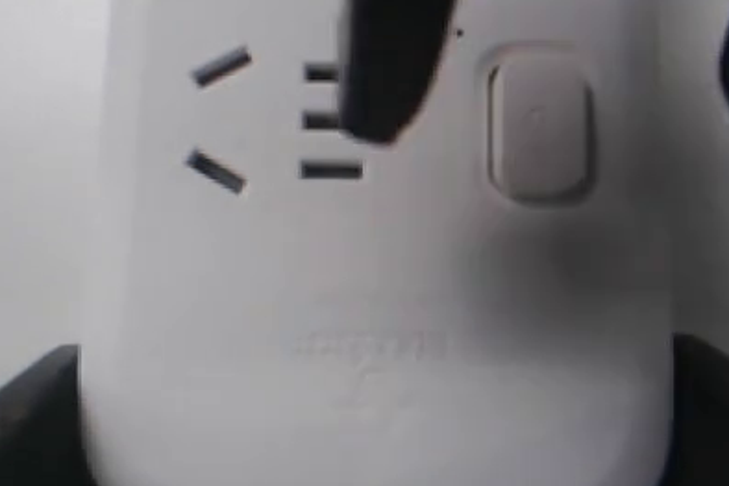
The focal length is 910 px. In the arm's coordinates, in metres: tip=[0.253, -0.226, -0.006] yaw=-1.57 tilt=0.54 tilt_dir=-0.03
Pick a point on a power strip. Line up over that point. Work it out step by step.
Power strip: pixel (369, 335)
Spot straight below the gripper: (377, 443)
Error right in the picture ≈ -0.002 m
Error up in the picture ≈ 0.013 m
Picture right, in the arm's axes = (cos(yaw), sin(yaw)) = (cos(-1.57), sin(-1.57)) = (0.001, -1.000)
Picture up, in the arm's axes = (-sin(yaw), cos(yaw)) = (1.000, 0.001)
Move = error right × picture right + error up × picture up = -0.002 × (0.001, -1.000) + 0.013 × (1.000, 0.001) = (0.013, 0.002) m
Goal = tip + move = (0.253, -0.226) + (0.013, 0.002) = (0.266, -0.224) m
Distance to move = √(0.013² + 0.002²) = 0.013 m
Lined up before moving (within 0.02 m)? 0.013 < 0.02, so yes
